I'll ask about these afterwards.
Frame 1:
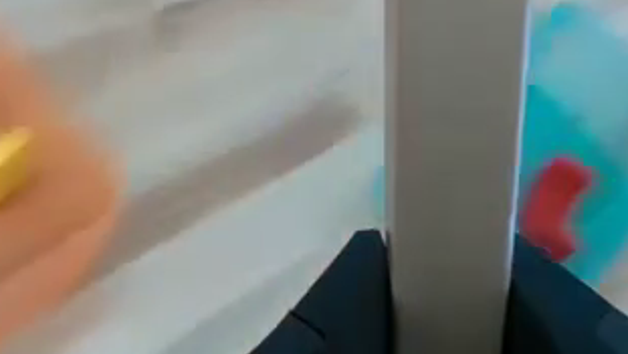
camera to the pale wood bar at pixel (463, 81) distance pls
Maybe 7.1cm.
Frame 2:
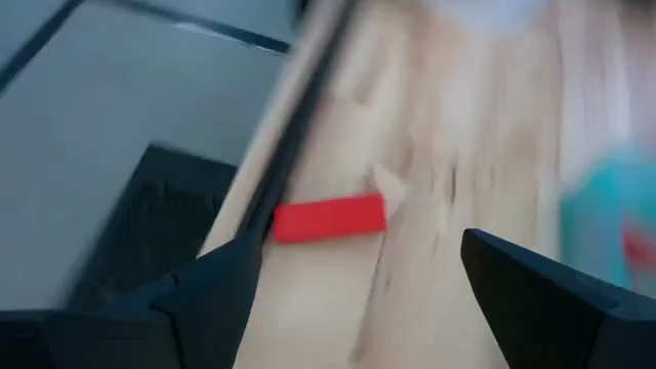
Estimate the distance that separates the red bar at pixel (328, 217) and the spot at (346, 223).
Just about 1.6cm.
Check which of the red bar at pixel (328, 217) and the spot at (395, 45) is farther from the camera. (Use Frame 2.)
That's the spot at (395, 45).
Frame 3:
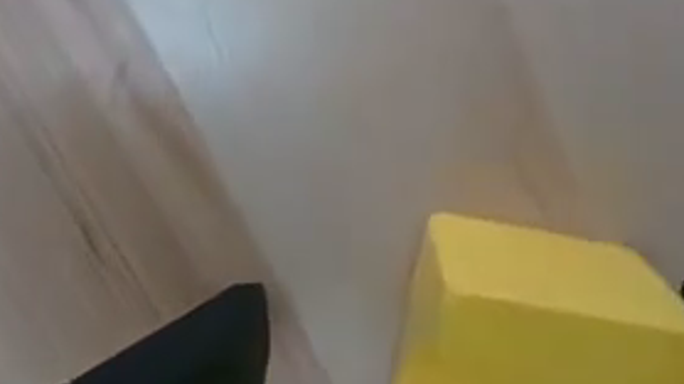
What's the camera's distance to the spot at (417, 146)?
The depth is 10.9cm.
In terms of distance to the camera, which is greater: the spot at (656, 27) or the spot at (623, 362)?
That's the spot at (656, 27).
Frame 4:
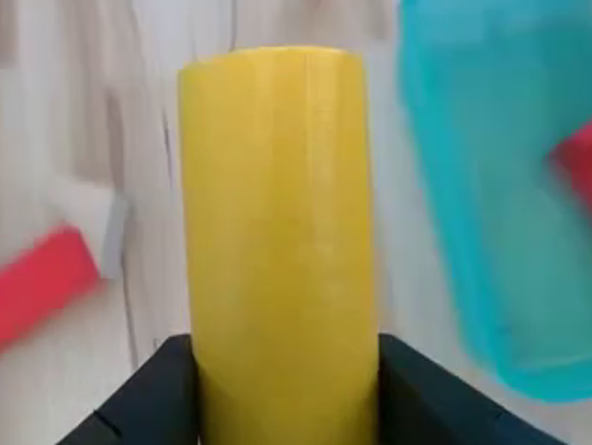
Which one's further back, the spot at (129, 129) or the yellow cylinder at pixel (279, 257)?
The spot at (129, 129) lies farther out.
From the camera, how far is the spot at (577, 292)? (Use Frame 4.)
Estimated at 30.1cm.
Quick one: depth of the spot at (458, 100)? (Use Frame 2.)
Roughly 35.7cm.
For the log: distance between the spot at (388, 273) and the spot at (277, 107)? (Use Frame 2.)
About 18.7cm, straight-line.
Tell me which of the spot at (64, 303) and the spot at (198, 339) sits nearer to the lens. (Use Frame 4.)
Pretty sure it's the spot at (198, 339).
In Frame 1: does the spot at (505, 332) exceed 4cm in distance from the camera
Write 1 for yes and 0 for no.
1
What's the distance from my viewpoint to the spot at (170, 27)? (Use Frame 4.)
I'd say 32.9cm.
